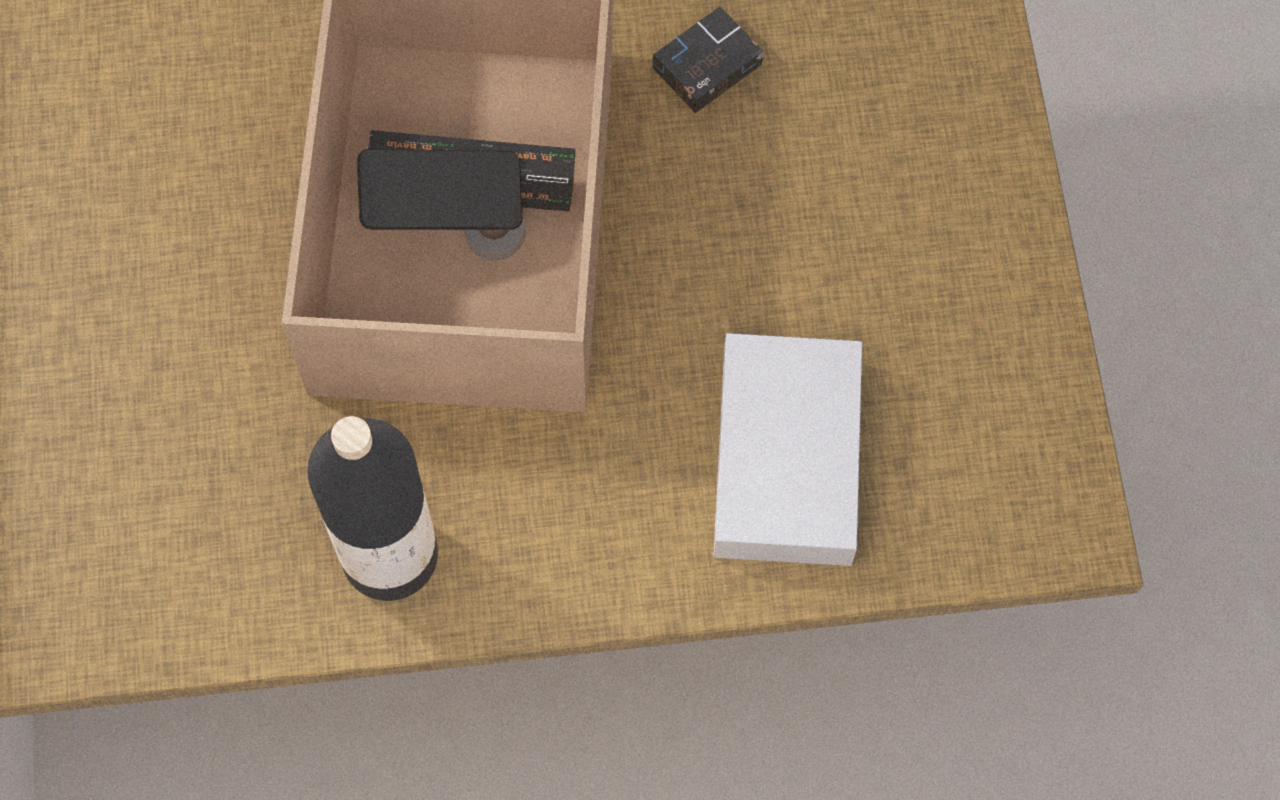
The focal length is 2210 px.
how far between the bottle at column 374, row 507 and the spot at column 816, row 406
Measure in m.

0.45

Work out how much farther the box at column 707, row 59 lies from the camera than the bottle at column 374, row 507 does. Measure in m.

0.40

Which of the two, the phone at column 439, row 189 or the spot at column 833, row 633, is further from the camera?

spot at column 833, row 633

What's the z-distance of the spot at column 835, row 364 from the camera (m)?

2.02

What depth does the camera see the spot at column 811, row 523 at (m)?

1.96

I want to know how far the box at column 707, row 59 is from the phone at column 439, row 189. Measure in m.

0.31

